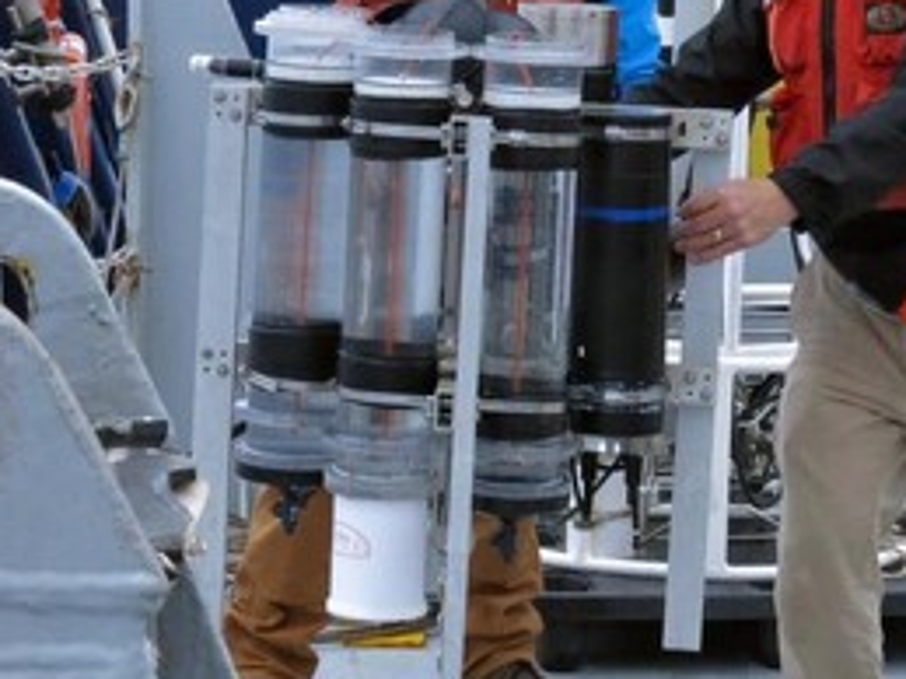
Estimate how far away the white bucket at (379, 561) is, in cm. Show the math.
Endpoints: (379, 499), (379, 626)
True span: about 16.8 cm
Span in the image = 626 - 499 = 127 px
Focal length: about 2970 px
Distance = focal length * true span / span in the image = 2970 * 16.8 / 127 = 392.9 cm
